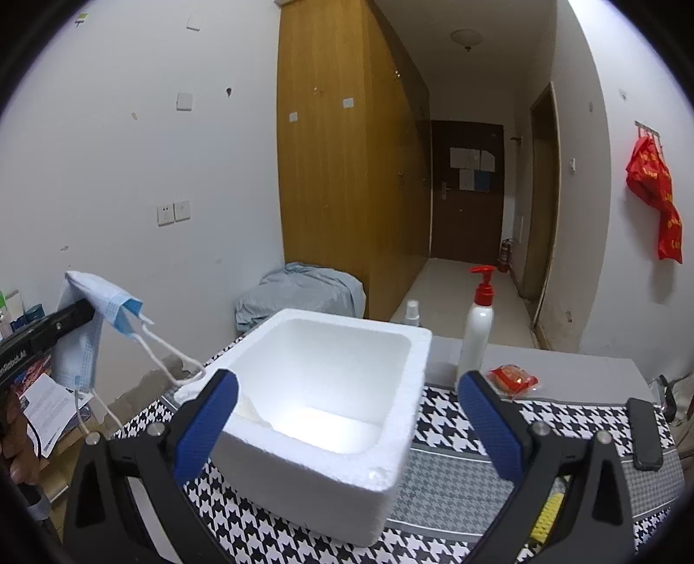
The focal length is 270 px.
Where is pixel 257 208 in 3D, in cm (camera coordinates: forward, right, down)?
(141.7, -51.8, -50.4)

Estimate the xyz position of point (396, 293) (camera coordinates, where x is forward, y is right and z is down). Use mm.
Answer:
(2217, 412, -12)

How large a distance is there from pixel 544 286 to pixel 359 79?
196.8 centimetres

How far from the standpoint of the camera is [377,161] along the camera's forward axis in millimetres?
1415

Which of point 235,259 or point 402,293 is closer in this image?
point 235,259

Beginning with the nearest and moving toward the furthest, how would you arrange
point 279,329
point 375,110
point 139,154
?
point 279,329
point 139,154
point 375,110

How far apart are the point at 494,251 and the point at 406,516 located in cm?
386.6

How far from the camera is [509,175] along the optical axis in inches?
113.11

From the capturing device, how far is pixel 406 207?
2.198 m

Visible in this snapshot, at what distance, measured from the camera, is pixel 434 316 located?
2188 millimetres

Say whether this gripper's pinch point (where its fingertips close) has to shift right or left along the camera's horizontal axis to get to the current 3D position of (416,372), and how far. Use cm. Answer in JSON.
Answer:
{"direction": "right", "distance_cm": 5.3}

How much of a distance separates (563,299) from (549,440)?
1.834 metres

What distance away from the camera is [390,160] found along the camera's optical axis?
161.7 cm

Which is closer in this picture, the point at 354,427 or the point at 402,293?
the point at 354,427

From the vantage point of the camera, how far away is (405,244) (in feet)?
7.543

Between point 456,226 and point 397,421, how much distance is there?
3821 mm

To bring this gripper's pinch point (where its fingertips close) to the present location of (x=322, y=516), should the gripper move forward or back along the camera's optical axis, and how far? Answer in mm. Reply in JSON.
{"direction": "forward", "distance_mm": 22}

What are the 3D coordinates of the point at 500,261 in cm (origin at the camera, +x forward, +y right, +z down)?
(321.4, 210.9, -46.2)

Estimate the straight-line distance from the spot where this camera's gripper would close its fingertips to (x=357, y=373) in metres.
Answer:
0.167

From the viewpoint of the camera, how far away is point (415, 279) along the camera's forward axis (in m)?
2.999

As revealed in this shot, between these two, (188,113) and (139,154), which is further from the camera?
(188,113)

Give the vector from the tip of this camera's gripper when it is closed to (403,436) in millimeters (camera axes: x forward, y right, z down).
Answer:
(12, 32, 48)

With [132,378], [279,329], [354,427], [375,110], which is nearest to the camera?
[279,329]

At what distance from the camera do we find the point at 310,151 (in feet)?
4.499

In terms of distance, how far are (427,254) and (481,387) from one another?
3.776 m

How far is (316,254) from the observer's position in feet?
5.322

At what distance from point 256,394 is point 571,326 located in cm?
165.8
